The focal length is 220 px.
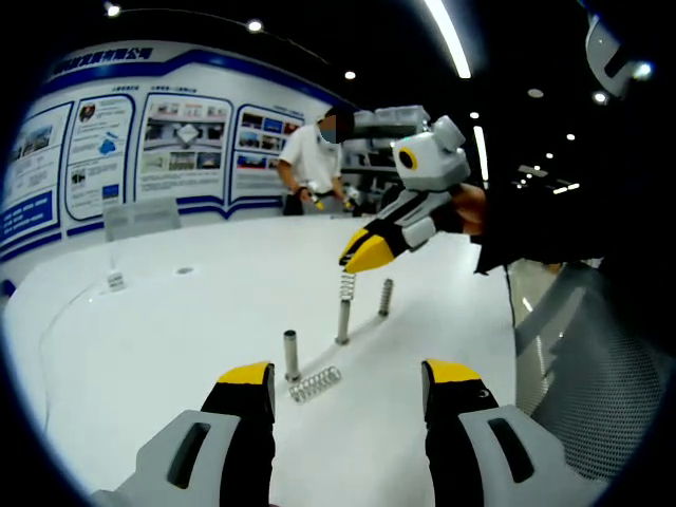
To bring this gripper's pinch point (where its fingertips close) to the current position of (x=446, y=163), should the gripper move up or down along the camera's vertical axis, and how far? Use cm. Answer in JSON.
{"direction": "up", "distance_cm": 15.6}

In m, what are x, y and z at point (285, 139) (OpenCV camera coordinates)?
(-0.703, -1.448, 2.376)

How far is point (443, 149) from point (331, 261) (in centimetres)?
41.5

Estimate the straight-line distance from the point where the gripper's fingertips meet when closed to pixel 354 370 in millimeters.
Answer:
122

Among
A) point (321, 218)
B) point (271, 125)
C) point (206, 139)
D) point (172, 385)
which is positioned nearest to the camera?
point (172, 385)

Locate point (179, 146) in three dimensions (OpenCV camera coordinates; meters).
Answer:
(-1.497, -1.029, 1.429)

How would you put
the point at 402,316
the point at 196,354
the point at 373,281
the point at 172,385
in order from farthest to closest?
the point at 373,281 > the point at 402,316 > the point at 196,354 > the point at 172,385

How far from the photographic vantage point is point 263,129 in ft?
6.842

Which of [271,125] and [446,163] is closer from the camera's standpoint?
[446,163]

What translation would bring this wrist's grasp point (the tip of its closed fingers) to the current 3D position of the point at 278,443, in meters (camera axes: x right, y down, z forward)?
(-0.055, 0.085, 0.010)

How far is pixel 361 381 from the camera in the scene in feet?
0.670

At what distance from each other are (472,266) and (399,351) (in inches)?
21.00

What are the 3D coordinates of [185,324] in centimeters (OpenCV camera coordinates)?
(-21.8, 9.0, 24.3)

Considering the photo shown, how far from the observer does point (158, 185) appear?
1403 millimetres

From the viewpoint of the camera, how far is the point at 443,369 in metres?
0.090

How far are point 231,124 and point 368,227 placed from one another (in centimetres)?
234.0

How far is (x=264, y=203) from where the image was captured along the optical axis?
2.432 m

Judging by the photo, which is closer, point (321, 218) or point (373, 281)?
point (373, 281)

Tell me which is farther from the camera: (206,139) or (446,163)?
(206,139)

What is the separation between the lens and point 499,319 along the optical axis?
0.330 metres

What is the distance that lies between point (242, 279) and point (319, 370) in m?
0.270

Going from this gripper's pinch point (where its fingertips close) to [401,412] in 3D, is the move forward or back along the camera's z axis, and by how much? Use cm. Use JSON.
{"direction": "forward", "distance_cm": 5.0}

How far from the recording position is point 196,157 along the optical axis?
1625 millimetres

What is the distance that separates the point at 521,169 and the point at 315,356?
16.520 ft

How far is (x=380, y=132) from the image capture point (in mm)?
2561

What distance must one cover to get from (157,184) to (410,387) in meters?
2.235

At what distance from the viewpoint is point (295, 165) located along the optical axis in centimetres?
134.2
